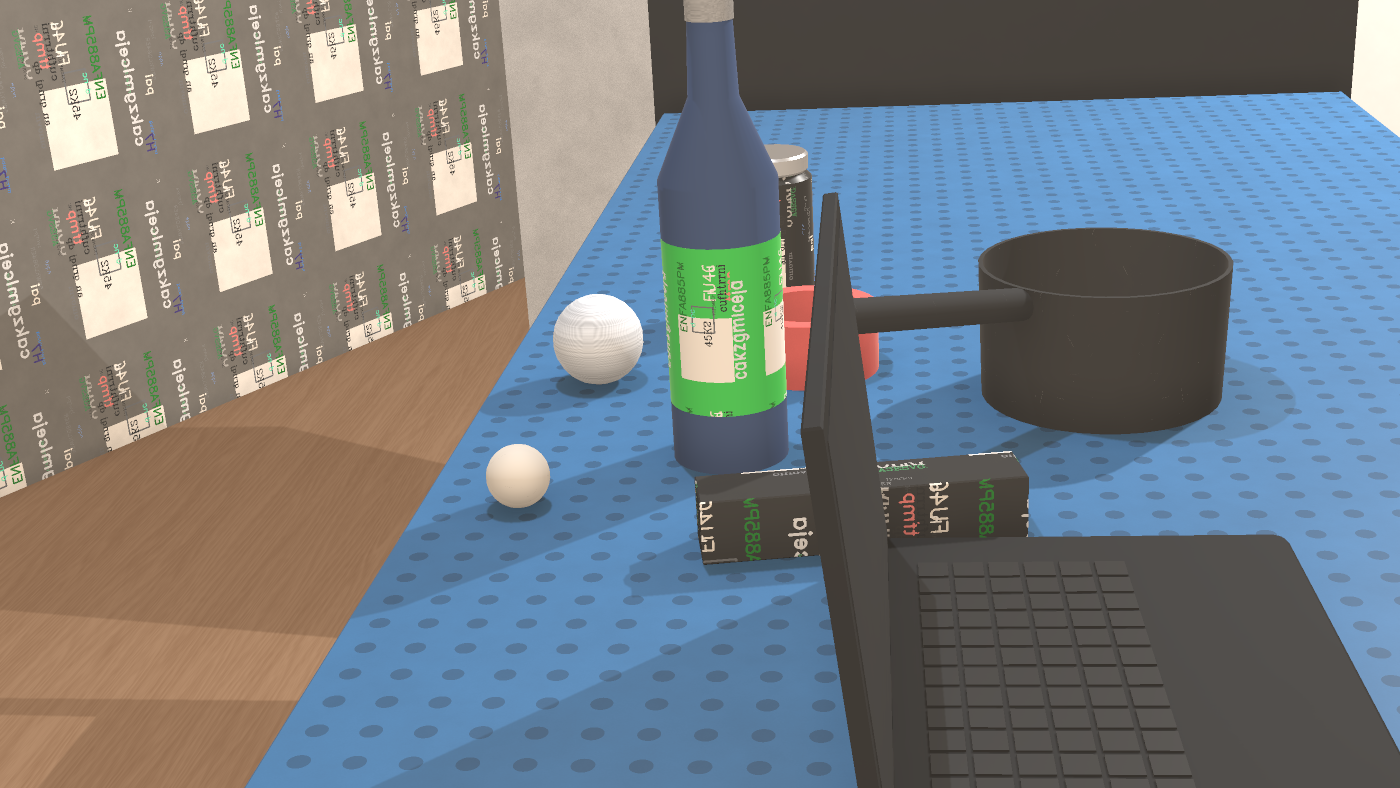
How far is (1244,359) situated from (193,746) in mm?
1844

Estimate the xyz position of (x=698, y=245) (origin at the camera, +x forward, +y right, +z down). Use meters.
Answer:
(1.045, -0.001, -0.091)

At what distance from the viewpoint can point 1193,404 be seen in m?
1.131

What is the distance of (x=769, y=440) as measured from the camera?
1.098 meters

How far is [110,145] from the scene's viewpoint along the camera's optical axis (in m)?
3.600

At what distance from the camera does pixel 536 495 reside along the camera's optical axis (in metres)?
1.051

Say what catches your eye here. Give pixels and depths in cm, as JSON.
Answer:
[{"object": "ball", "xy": [518, 475], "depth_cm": 104.2}, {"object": "laptop", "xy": [1064, 633], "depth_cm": 85.3}]

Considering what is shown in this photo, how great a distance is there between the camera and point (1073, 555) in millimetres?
936

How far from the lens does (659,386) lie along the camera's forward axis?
1256 millimetres

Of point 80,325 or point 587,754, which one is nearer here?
point 587,754

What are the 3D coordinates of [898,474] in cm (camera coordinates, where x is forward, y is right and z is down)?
(98.4, 11.5, 4.6)

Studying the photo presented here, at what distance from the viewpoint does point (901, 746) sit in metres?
0.767

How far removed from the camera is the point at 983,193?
1.734 m

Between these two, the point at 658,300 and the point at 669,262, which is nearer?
the point at 669,262

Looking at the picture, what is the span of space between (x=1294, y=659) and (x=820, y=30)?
145.9 centimetres

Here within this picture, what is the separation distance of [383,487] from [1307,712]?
2830 mm

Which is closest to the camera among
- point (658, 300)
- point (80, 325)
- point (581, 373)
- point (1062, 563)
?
point (1062, 563)

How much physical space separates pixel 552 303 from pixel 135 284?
8.223 ft
